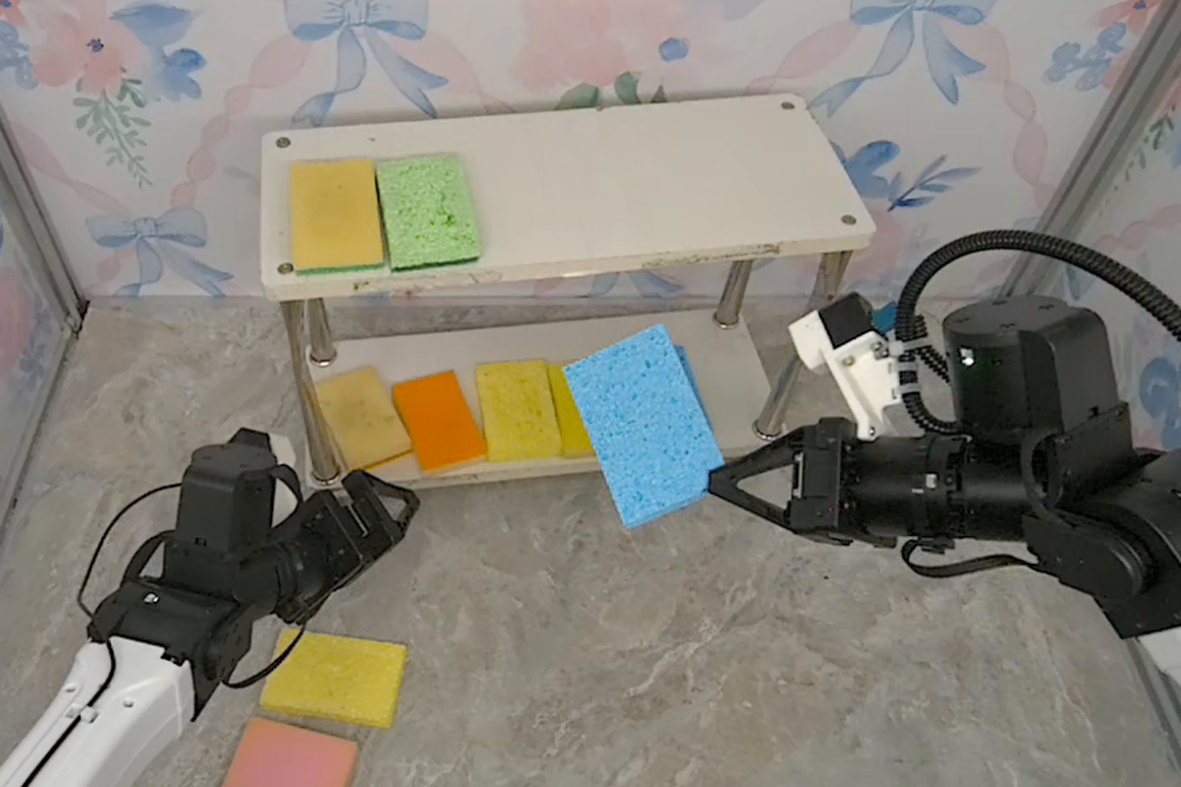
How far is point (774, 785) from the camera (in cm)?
86.6
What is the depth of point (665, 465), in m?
0.65
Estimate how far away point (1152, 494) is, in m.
0.43
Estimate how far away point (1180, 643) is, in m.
0.43
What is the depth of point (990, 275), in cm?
124.7
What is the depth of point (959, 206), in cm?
115.2
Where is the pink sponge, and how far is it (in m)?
(303, 779), 0.854 m
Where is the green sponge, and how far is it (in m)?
(427, 202), 0.795 m
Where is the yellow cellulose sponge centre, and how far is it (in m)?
(519, 419), 1.019 m
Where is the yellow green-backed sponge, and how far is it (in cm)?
(337, 213), 79.2 cm
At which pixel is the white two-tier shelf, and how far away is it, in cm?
(396, 209), 78.7 cm
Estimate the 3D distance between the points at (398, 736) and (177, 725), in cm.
35.7
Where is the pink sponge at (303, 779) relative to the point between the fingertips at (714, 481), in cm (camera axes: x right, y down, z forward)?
-30.6, 27.5, 21.7
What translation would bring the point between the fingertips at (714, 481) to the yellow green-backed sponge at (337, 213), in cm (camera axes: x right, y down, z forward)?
-26.6, -20.4, 15.4
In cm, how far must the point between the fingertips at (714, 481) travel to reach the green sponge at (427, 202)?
32.9
